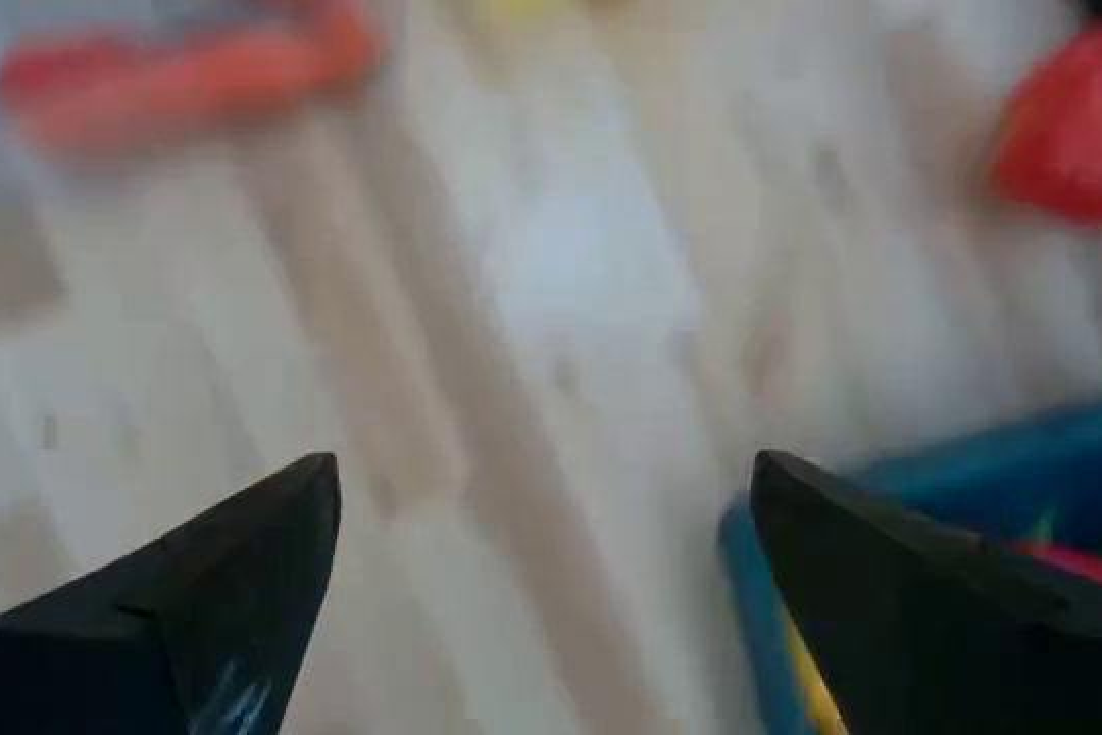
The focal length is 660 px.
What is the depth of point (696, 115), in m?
0.304
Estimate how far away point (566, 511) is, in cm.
30.8
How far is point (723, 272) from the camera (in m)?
0.308
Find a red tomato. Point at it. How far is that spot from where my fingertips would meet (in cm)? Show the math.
Where the fingertips would meet: at (550, 484), depth ≈ 10.9 cm
Red tomato: at (1060, 170), depth ≈ 28.1 cm
Forward = object depth - fingertip depth = 28.1 - 10.9 = 17.2 cm
Right of the fingertips ≈ 23.5 cm
Down from the fingertips ≈ -10.5 cm
Total distance = √(forward² + right² + down²) = √(17.2² + 23.5² + (-10.5)²) = 31.0 cm
